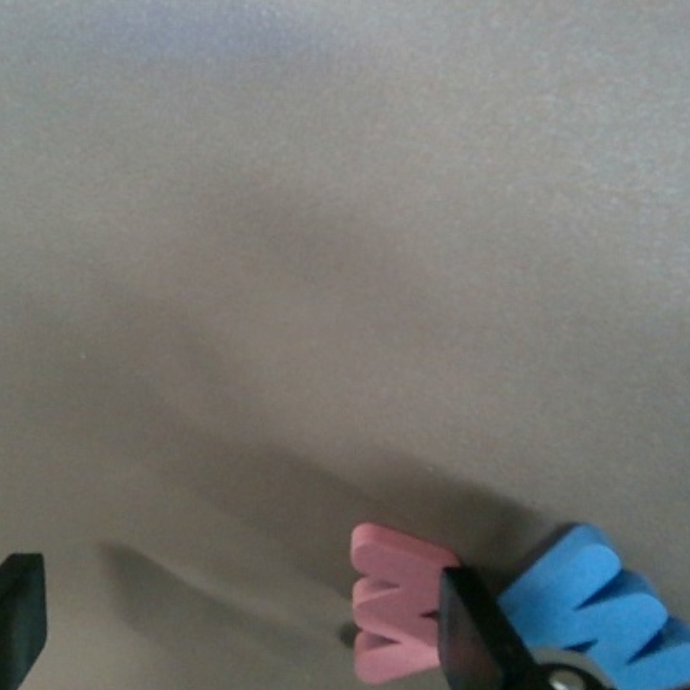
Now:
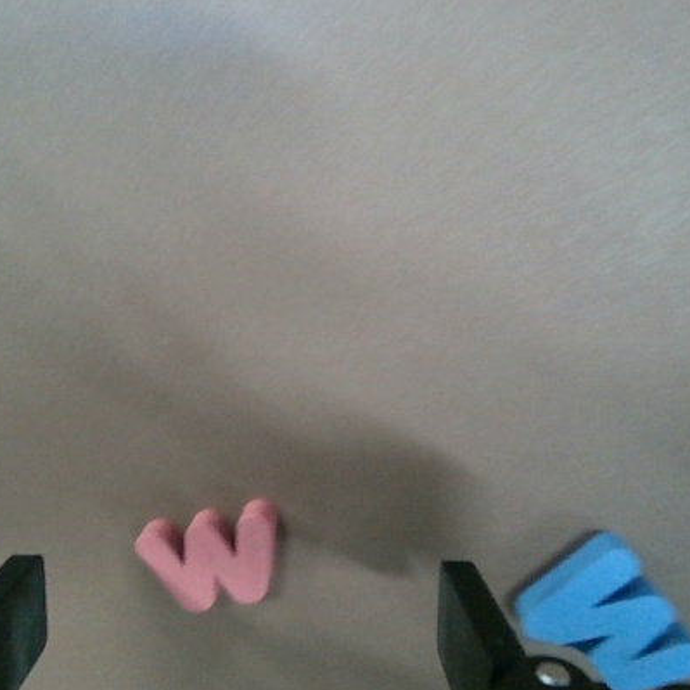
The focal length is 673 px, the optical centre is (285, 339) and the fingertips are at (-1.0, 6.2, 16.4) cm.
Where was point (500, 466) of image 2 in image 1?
[485, 469]
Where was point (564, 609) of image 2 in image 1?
[547, 611]
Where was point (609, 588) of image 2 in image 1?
[592, 587]
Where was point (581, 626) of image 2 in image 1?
[567, 629]
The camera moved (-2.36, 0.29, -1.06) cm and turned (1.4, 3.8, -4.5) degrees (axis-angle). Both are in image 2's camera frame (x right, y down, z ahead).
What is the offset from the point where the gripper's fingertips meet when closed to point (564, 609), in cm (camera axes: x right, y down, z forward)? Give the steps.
In image 1: (547, 611)
Lens distortion: small
With the camera's turn undone = (547, 611) rotated by (-1.4, -3.8, 4.5) degrees = (477, 642)
Shift in x = 477 - 564 = -87 px
Pixels from centre = 477 - 285 = 192 px
Depth = (focal length * move right - pixels from centre * move ahead) / shift = (673 * (-2.36) - 192 * (-1.06)) / (-87) = (-1588.28 - (-203.52)) / (-87) = -1384.76 / (-87) = 15.9 cm
Right of the camera = (x - centre x) * depth / focal length = (564 - 285) * 15.9 / 673 = 6.6 cm
Down from the camera = (y - centre y) * depth / focal length = (609 - 339) * 15.9 / 673 = 6.4 cm
Offset = (right, down, depth) - fingertips = (6.6, 6.4, 15.9) - (-1.0, 6.2, 16.4) = (7.6, 0.2, -0.5) cm
If I closed now, would that point be between the fingertips? no
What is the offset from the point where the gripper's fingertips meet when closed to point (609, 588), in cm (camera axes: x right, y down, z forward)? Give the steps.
In image 1: (592, 587)
Lens distortion: small
With the camera's turn undone = (592, 587) rotated by (-1.4, -3.8, 4.5) degrees = (522, 620)
Shift in x = 522 - 609 = -87 px
Pixels from centre = 522 - 285 = 237 px
Depth = (focal length * move right - pixels from centre * move ahead) / shift = (673 * (-2.36) - 237 * (-1.06)) / (-87) = (-1588.28 - (-251.22)) / (-87) = -1337.06 / (-87) = 15.4 cm
Right of the camera = (x - centre x) * depth / focal length = (609 - 285) * 15.4 / 673 = 7.4 cm
Down from the camera = (y - centre y) * depth / focal length = (588 - 339) * 15.4 / 673 = 5.7 cm
Offset = (right, down, depth) - fingertips = (7.4, 5.7, 15.4) - (-1.0, 6.2, 16.4) = (8.4, -0.5, -1.0) cm
If I closed now, would that point be between the fingertips? no
